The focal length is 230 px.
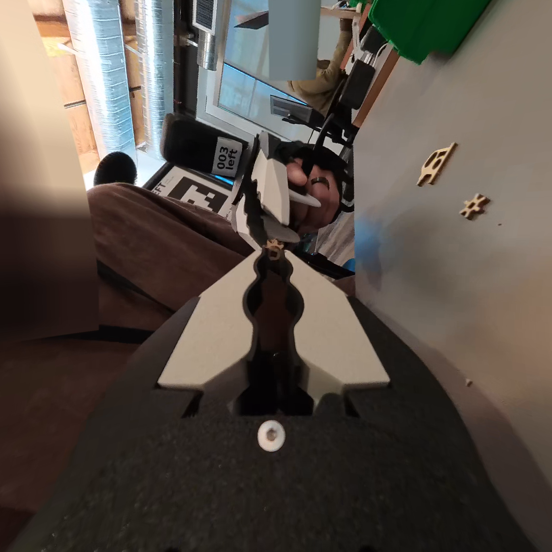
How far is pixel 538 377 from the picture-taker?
8.6 cm

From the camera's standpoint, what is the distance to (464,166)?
0.170 metres

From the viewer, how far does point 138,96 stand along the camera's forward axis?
3.334 metres

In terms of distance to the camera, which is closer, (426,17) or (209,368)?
(209,368)

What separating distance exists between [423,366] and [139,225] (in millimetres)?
369

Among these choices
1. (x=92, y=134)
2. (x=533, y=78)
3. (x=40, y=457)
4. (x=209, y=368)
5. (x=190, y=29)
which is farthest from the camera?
(x=190, y=29)

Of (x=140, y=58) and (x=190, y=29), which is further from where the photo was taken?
(x=190, y=29)

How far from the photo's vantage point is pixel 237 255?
37.9 centimetres

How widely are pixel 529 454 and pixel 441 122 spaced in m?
0.268

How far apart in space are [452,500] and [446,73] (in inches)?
14.97

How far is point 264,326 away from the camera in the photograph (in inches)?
12.39

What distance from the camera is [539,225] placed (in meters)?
0.106

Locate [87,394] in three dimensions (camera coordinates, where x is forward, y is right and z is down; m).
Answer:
(0.200, -0.163, 0.102)

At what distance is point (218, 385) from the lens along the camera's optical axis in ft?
0.213

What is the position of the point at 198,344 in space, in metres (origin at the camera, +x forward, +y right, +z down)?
(0.075, -0.025, 0.022)

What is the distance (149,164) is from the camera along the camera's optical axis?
11.283ft

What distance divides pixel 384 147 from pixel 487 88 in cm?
18.3

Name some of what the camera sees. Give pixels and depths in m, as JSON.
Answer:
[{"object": "small cross-shaped gear", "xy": [474, 206], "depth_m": 0.140}]
